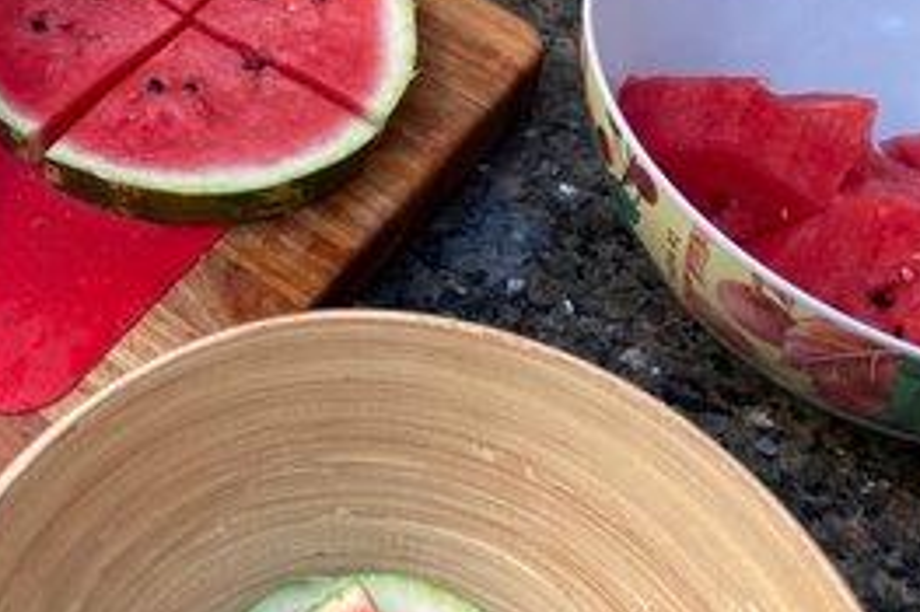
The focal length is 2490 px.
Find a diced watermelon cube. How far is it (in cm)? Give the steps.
Pixel: (750, 141)
Edge pixels: (624, 113), (855, 162)
Size in the image = sqrt((855 - 624)^2 + (162 - 113)^2) = 236 px
Physical size: about 9.5 cm
Depth = focal length * physical size / size in the image = 2490 * 9.5 / 236 = 100.2 cm
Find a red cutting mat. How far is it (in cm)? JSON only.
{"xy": [22, 218], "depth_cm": 106.9}
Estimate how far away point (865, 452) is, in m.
0.997
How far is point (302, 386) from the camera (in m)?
0.922
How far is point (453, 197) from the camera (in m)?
1.102
